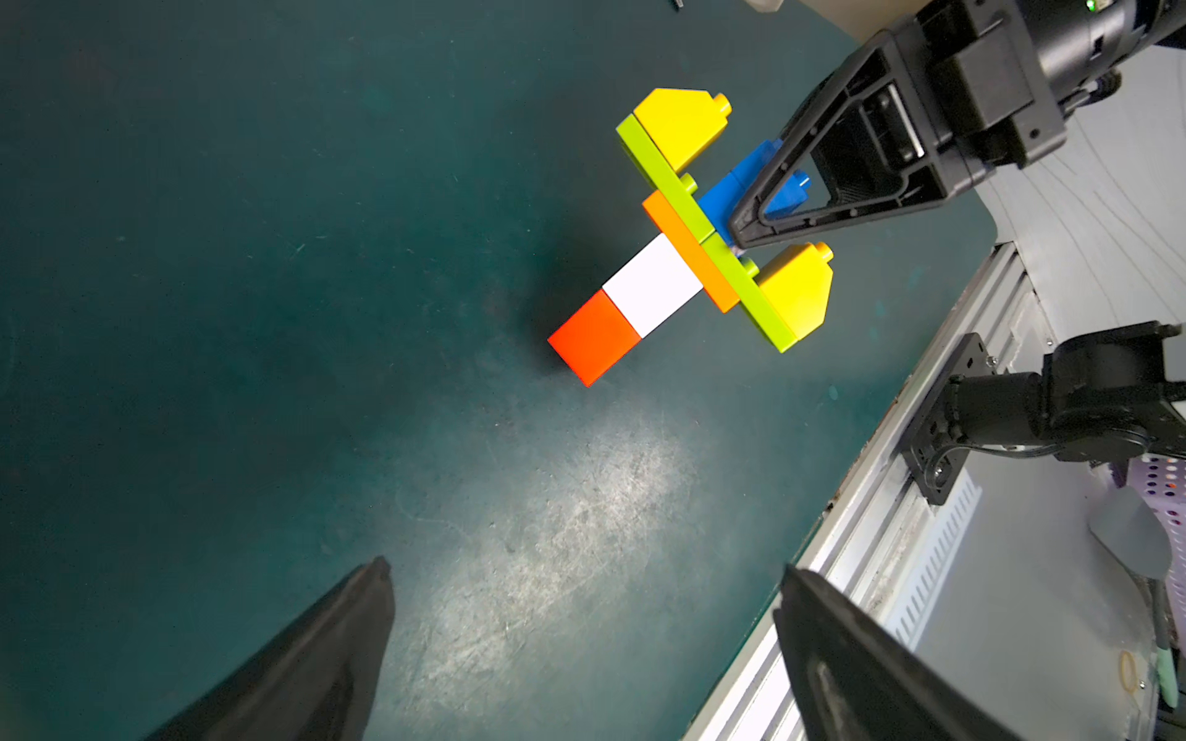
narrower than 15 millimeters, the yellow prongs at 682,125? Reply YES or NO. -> NO.
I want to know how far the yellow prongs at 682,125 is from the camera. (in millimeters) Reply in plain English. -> The range from the camera to the yellow prongs at 682,125 is 179 millimeters.
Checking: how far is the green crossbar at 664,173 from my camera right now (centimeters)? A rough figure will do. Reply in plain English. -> The green crossbar at 664,173 sits 18 centimeters from the camera.
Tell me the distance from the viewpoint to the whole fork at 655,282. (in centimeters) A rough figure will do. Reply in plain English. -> The whole fork at 655,282 appears at a camera distance of 20 centimeters.
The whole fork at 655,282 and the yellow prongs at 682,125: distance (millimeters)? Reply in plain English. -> The segment joining the whole fork at 655,282 and the yellow prongs at 682,125 has a length of 64 millimeters.
